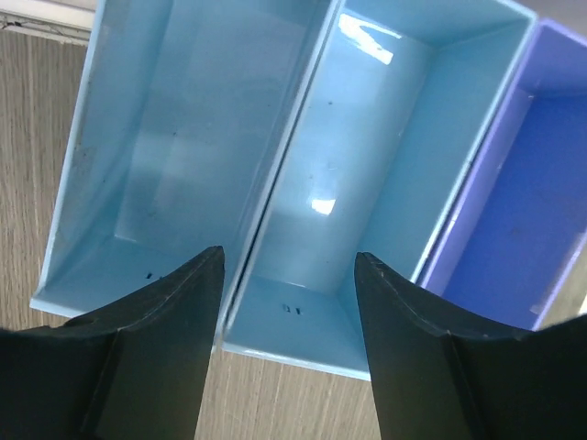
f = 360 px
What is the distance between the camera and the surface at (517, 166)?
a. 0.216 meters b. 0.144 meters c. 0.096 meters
a
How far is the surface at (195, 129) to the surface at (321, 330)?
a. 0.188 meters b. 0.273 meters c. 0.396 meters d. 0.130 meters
d
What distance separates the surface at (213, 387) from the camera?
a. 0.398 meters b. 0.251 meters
b
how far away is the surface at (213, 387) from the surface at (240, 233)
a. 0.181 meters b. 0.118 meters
b
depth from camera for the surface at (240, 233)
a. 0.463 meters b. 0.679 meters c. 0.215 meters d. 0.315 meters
c
